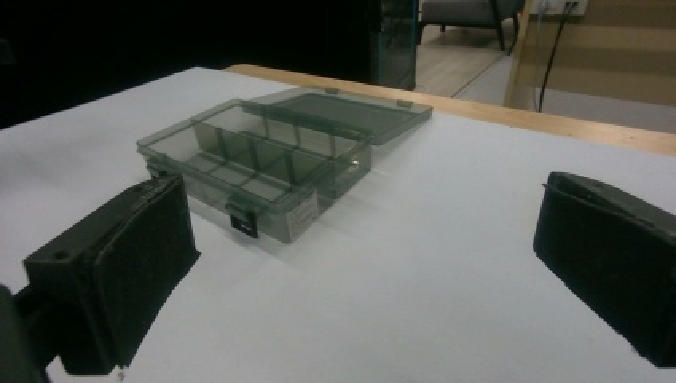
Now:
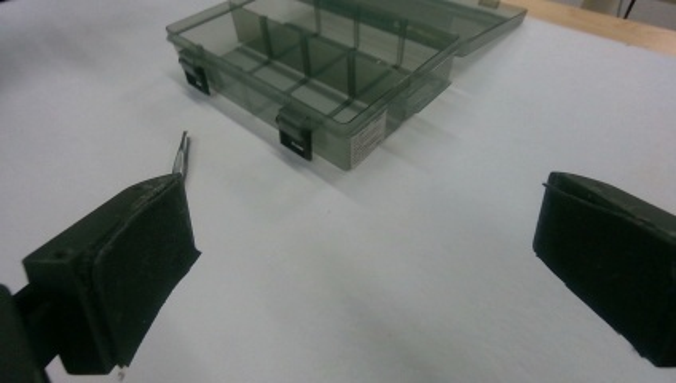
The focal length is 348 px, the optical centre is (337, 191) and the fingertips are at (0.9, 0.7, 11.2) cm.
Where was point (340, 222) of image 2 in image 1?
[281, 286]
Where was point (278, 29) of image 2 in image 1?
[231, 137]
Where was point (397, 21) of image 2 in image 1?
[326, 123]
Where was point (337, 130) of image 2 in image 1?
[274, 208]
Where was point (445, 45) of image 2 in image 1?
[363, 137]
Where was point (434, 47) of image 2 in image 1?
[356, 139]
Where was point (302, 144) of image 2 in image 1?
[248, 224]
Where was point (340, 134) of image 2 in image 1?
[276, 212]
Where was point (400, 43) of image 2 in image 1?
[331, 139]
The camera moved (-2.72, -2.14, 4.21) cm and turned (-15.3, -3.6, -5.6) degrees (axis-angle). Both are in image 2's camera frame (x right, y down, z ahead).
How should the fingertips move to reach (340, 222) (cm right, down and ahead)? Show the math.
Match in image 1: (281, 286)
Lens distortion: small
Without the rotation = (281, 286) rotated by (15.3, 3.6, 5.6) degrees = (301, 186)
Disparity in x = 301 - 340 = -39 px
Pixels from centre = 301 - 337 = -36 px
Depth = (focal length * move right - pixels from centre * move ahead) / disparity = (348 * (-2.72) - (-36) * 4.21) / (-39) = (-946.56 - (-151.56)) / (-39) = -795 / (-39) = 20.4 cm
Right of the camera = (x - centre x) * depth / focal length = (340 - 337) * 20.4 / 348 = 0.2 cm
Down from the camera = (y - centre y) * depth / focal length = (222 - 191) * 20.4 / 348 = 1.8 cm
From the fingertips = (right, down, depth) - fingertips = (0.2, 1.8, 20.4) - (0.9, 0.7, 11.2) = (-0.7, 1.1, 9.2) cm
Between the fingers? no
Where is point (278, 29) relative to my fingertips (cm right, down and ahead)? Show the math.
Match in image 1: (231, 137)
Lens distortion: small
Without the rotation = (231, 137) rotated by (15.3, 3.6, 5.6) degrees = (257, 27)
Disparity in x = 257 - 278 = -21 px
Pixels from centre = 257 - 337 = -80 px
Depth = (focal length * move right - pixels from centre * move ahead) / disparity = (348 * (-2.72) - (-80) * 4.21) / (-21) = (-946.56 - (-336.8)) / (-21) = -609.76 / (-21) = 29.0 cm
Right of the camera = (x - centre x) * depth / focal length = (278 - 337) * 29.0 / 348 = -4.9 cm
Down from the camera = (y - centre y) * depth / focal length = (29 - 191) * 29.0 / 348 = -13.5 cm
From the fingertips = (right, down, depth) - fingertips = (-4.9, -13.5, 29.0) - (0.9, 0.7, 11.2) = (-5.8, -14.2, 17.8) cm
Between the fingers? no
